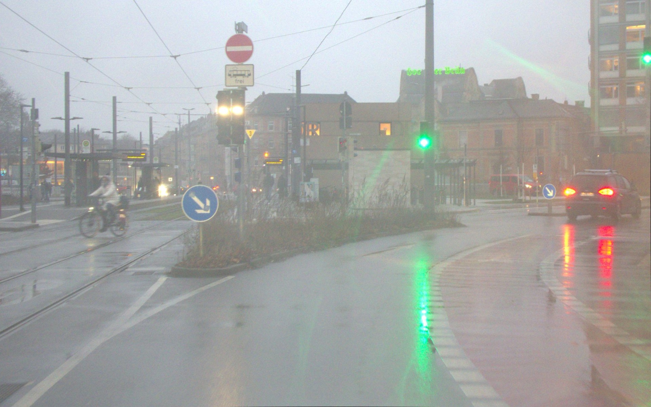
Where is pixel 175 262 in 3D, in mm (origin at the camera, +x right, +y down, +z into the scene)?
(-2400, 1005, 18799)

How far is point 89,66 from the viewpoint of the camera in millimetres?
18562

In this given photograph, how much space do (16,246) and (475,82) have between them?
97.6ft

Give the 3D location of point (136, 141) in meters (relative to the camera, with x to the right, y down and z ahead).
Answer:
(-3.02, -0.93, 18.78)

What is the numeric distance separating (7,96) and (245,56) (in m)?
6.07

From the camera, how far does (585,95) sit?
45.1 meters

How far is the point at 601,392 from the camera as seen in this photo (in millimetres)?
9043

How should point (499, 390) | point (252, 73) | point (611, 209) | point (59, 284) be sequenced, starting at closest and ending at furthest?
point (499, 390), point (59, 284), point (252, 73), point (611, 209)

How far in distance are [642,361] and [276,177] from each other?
9215 mm

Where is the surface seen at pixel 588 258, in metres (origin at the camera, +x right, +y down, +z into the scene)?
(10.31, 2.29, 45.14)

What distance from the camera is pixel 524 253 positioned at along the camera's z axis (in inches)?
1796

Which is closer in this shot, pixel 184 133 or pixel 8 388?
pixel 8 388

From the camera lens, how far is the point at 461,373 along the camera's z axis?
32.6ft

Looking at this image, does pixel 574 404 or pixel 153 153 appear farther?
pixel 153 153

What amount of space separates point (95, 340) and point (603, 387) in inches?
437

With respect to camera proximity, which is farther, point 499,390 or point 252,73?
point 252,73

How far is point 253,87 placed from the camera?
2312 cm

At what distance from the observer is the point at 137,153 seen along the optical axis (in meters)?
18.7

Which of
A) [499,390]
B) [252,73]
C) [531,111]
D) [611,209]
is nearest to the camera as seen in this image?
[499,390]

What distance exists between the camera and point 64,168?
61.0ft

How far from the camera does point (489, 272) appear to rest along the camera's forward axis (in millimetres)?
45832

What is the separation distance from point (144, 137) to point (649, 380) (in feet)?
36.2

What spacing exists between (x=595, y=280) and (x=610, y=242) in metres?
4.71
